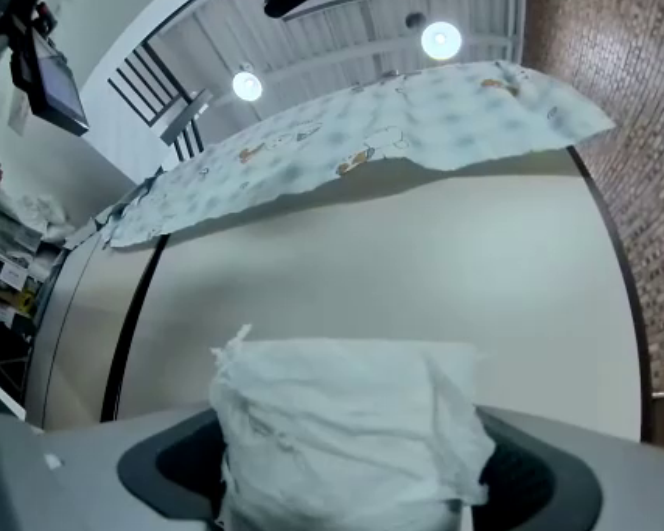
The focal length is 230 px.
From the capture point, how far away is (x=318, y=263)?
30.7cm

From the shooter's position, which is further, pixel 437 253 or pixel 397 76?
pixel 397 76

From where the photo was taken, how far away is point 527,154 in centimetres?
24.7

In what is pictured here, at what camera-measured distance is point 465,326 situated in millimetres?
194

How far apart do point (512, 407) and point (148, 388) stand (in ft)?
1.793

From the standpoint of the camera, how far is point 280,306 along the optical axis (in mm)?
298

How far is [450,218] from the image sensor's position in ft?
0.842

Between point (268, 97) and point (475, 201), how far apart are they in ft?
14.584

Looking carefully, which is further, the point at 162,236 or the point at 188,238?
the point at 162,236

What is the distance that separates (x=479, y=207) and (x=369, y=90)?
443 mm

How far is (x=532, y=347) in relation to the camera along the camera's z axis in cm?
15.8

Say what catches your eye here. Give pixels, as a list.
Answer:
- roll (345,488)

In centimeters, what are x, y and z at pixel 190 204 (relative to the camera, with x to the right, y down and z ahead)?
(-36.4, -16.2, 55.6)

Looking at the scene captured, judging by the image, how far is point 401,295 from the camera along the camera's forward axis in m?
0.237

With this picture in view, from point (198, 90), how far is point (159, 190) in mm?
4069

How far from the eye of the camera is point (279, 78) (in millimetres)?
3300

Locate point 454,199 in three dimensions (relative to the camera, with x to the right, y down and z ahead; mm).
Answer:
(151, -85, 266)

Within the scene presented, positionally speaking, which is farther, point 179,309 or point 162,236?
point 162,236
